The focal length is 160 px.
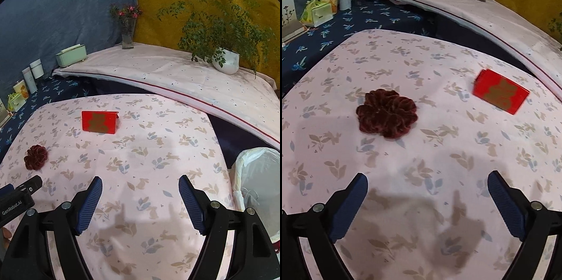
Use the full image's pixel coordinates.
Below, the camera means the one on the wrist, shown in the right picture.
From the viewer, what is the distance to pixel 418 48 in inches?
13.03

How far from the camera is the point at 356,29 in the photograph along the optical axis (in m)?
0.406

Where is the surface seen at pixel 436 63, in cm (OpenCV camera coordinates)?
(2.9, -15.5, 30.3)

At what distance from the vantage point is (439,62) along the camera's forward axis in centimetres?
30.5

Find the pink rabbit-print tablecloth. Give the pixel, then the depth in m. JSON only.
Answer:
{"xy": [399, 166], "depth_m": 0.195}

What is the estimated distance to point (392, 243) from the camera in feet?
0.496

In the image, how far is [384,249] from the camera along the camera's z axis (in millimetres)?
146

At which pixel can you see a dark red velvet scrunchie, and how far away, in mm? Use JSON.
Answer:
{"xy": [387, 112], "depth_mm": 199}

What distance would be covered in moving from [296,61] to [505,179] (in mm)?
542

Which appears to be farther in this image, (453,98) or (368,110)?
(453,98)

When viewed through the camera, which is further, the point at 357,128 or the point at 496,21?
the point at 496,21

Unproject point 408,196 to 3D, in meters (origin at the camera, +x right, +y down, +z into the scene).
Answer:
(-0.016, 0.065, 0.180)

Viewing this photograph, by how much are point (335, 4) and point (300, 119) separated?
0.623 meters

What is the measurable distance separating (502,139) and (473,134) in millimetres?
51

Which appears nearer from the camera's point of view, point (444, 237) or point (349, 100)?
point (444, 237)

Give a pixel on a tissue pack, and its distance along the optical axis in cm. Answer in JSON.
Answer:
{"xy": [316, 13], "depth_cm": 36.6}

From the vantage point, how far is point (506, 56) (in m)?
0.381

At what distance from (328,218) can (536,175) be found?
26.9cm

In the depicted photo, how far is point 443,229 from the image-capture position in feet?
0.543

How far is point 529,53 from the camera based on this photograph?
0.336 m
